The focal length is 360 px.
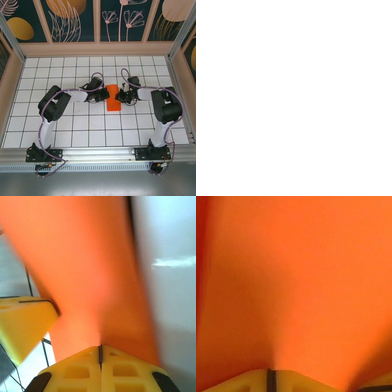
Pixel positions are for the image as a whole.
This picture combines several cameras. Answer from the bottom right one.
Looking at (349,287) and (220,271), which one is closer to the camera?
(220,271)

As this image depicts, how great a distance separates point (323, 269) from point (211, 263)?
0.037 m

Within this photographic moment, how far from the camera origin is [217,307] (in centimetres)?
8.3

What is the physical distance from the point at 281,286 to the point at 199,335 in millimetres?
26

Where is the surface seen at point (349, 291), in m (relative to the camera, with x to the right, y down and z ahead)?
(0.017, -0.001, 0.115)

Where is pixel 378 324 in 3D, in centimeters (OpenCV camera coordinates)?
(2.9, 1.0, 13.1)

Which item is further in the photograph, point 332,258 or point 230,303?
point 332,258

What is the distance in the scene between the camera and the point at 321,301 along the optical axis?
0.108 metres

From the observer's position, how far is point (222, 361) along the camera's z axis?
87mm

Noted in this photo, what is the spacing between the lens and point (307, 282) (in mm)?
102

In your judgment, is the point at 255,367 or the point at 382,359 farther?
the point at 382,359

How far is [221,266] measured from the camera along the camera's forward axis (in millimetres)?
81

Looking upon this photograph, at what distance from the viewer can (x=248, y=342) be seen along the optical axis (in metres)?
0.092

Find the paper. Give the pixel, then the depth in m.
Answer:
(322, 217), 0.100 m

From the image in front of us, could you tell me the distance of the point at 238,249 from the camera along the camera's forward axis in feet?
0.274

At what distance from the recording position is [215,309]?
83 mm
